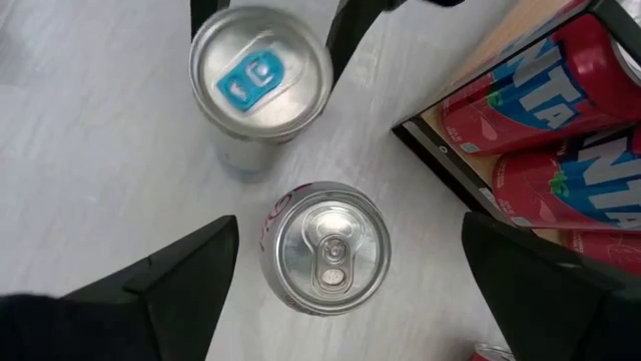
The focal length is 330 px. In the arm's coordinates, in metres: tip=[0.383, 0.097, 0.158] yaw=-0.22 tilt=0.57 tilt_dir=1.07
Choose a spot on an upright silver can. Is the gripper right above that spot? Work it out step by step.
Upright silver can: at (326, 246)
Going straight down, the gripper lands at: (328, 237)
Offset right in the picture ≈ -0.001 m
Offset up in the picture ≈ -0.004 m
Picture right, in the arm's axes = (cos(yaw), sin(yaw)) = (cos(-0.22), sin(-0.22)) = (0.976, -0.218)
Picture up, in the arm's axes = (-sin(yaw), cos(yaw)) = (0.218, 0.976)
Move = offset right × picture right + offset up × picture up = -0.001 × (0.976, -0.218) + (-0.004) × (0.218, 0.976) = (-0.002, -0.004) m
Goal = tip + move = (0.383, 0.097) + (-0.002, -0.004) = (0.381, 0.093) m
Length of the move = √((-0.002)² + (-0.004)²) = 0.004 m
Lined up (within 0.02 m)? 0.004 < 0.02, so yes
